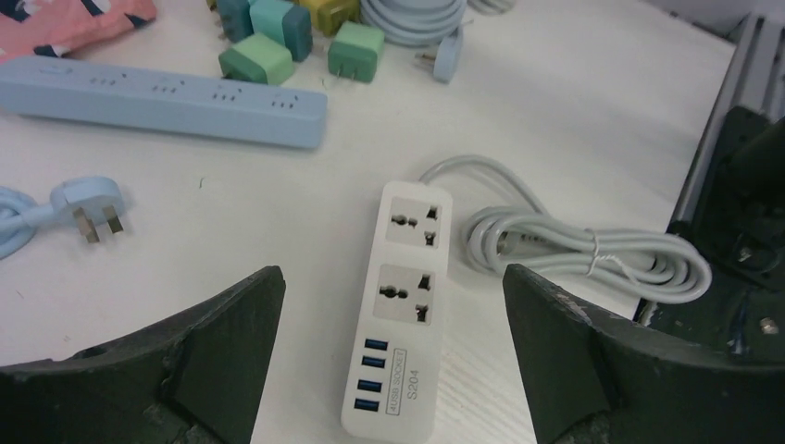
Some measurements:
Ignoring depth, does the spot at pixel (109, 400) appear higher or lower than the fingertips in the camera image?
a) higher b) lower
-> b
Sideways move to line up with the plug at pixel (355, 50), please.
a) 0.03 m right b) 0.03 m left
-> b
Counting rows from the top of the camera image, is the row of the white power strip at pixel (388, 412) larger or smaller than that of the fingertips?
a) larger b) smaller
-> a
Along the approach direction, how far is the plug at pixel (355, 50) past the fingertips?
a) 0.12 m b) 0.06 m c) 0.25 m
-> c
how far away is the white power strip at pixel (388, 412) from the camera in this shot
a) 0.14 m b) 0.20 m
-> b
